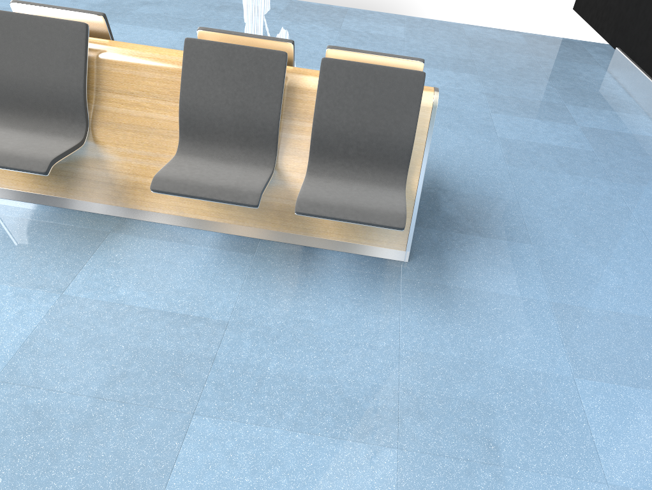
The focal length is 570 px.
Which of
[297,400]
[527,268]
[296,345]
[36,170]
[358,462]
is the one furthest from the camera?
[527,268]

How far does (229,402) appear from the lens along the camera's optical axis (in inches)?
82.1

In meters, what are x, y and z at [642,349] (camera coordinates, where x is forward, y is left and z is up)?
(2.56, -1.43, -0.47)

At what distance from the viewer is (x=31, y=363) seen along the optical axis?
2.13 m

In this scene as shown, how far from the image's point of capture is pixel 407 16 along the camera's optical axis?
724 centimetres

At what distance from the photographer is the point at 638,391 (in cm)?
235

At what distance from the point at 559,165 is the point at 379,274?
2024 mm

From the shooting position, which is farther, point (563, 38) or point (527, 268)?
point (563, 38)

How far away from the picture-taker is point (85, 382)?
209 cm

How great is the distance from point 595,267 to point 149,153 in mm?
2431

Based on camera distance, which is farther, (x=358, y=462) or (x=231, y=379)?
(x=231, y=379)

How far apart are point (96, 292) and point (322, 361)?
1046 millimetres

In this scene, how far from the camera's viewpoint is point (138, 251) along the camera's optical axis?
2752 millimetres

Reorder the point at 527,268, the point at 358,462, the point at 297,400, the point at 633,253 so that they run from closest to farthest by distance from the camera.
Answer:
the point at 358,462 → the point at 297,400 → the point at 527,268 → the point at 633,253

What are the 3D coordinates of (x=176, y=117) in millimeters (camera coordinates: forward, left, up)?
(2817, 745, 635)

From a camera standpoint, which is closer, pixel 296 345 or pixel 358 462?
pixel 358 462

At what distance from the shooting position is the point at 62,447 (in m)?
1.87

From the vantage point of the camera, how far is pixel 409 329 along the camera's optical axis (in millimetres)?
2504

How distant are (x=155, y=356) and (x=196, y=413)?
1.08 ft

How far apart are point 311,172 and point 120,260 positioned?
3.30 ft

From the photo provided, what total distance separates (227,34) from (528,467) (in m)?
2.33

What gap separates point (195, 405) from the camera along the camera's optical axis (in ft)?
6.75

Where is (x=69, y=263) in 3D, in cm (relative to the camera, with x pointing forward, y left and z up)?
(262, 119, -9)
